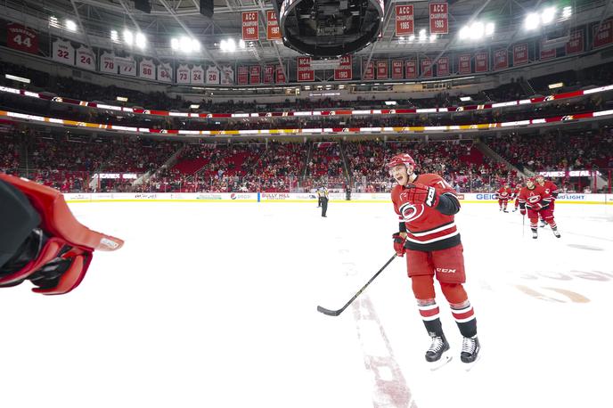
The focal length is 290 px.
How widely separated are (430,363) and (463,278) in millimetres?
753

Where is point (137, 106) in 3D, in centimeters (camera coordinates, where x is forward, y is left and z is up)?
(2917, 1716, 992)

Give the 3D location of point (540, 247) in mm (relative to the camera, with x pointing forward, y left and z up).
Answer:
(6438, -5247, -969)

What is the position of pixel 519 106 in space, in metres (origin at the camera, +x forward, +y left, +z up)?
(27.83, -20.69, 9.46)

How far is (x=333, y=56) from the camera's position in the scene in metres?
9.94

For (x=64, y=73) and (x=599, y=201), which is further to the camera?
(x=64, y=73)

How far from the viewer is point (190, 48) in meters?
25.8

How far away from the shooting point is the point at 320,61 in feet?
71.0

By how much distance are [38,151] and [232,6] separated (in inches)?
787

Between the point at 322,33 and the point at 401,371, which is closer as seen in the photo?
the point at 401,371

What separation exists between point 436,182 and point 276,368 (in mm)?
2093

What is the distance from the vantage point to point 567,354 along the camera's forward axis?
7.99 ft

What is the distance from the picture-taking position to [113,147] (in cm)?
2820

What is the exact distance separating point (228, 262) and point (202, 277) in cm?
87

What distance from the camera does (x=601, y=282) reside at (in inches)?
163

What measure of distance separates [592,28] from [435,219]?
33.5m

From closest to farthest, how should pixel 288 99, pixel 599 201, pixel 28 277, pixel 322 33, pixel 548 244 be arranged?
1. pixel 28 277
2. pixel 548 244
3. pixel 322 33
4. pixel 599 201
5. pixel 288 99

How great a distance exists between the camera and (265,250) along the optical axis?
20.4 feet

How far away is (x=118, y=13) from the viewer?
23.2m

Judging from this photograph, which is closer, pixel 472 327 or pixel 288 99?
pixel 472 327

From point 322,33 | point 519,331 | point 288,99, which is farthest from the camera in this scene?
point 288,99

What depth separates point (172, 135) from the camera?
31.2m

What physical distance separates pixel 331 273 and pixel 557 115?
30.0 metres
